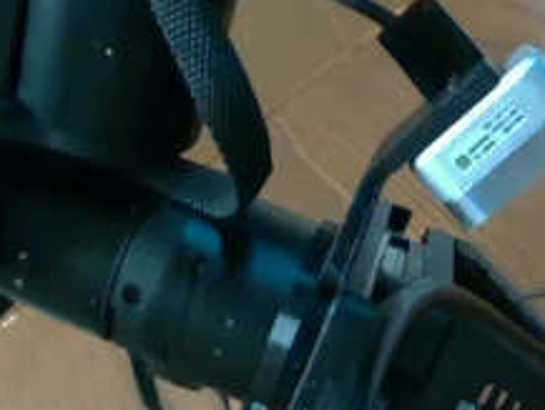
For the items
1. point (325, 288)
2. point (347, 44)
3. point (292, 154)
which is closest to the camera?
point (325, 288)

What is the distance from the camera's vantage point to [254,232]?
22.7 centimetres

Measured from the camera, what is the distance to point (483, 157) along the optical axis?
0.19 meters

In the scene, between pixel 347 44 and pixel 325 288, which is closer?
pixel 325 288

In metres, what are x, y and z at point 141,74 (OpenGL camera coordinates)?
(-0.031, 0.032, -0.199)

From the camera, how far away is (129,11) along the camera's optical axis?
19.1 centimetres

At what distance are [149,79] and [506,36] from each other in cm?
68.8

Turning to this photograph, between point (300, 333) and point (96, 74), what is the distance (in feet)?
0.27

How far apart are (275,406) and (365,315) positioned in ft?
0.13

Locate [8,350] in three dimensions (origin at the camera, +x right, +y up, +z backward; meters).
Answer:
(-0.294, -0.164, -0.935)

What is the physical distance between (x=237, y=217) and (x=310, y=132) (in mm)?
677

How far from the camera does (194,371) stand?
22.6 centimetres

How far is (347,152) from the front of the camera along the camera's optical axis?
0.83m

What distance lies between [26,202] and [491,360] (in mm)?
130

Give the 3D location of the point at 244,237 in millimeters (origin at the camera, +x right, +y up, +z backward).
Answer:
(-7, -9, -225)

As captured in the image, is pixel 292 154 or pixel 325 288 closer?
pixel 325 288

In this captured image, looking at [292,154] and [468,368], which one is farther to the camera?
[292,154]

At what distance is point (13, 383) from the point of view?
34.79 inches

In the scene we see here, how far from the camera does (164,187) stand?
22.8 cm

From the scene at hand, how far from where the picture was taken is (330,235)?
0.763 ft

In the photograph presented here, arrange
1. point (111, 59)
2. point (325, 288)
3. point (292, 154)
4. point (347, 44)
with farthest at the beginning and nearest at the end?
point (347, 44) → point (292, 154) → point (325, 288) → point (111, 59)

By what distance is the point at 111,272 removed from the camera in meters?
0.22

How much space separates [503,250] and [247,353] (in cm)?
45.0
